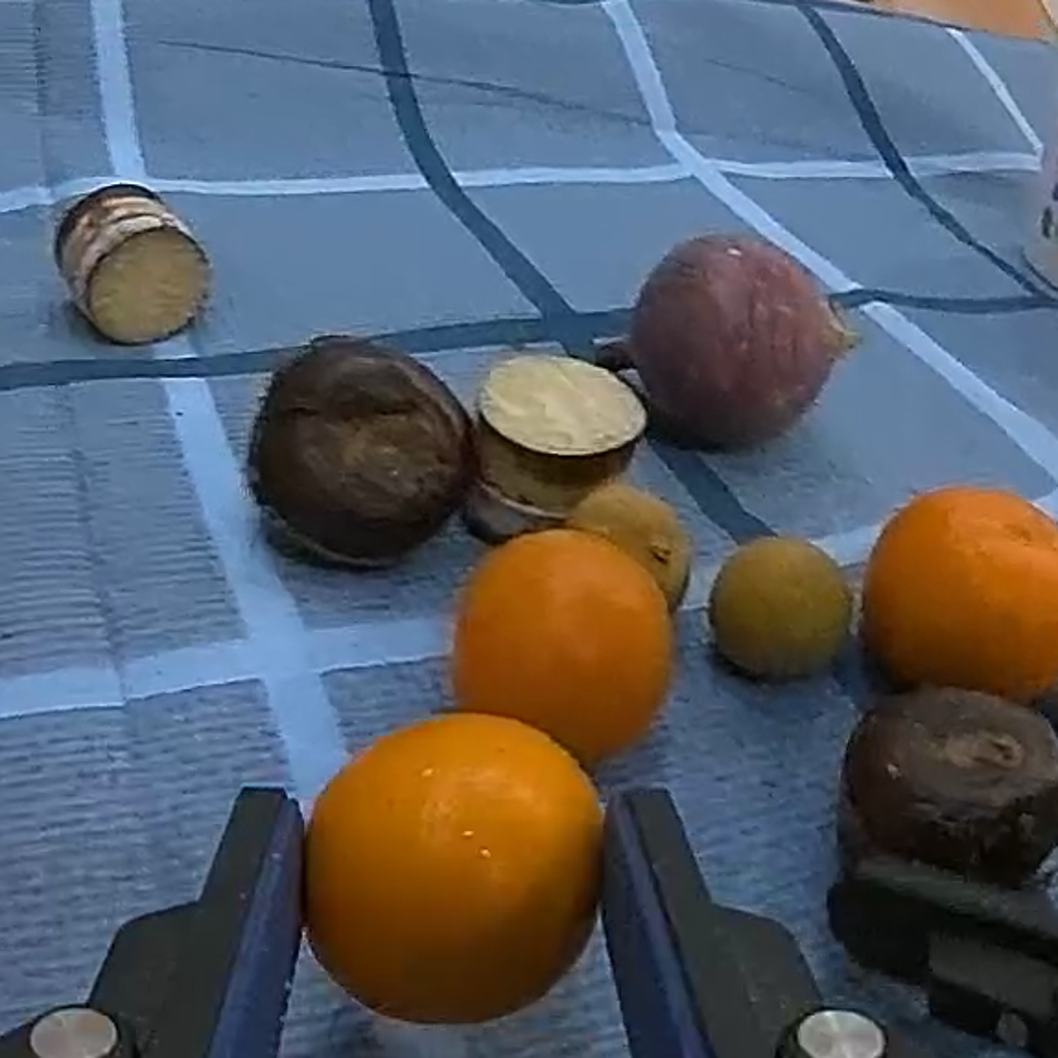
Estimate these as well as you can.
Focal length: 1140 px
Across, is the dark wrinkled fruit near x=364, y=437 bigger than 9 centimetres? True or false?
False
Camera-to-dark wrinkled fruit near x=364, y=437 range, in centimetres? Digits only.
20.9
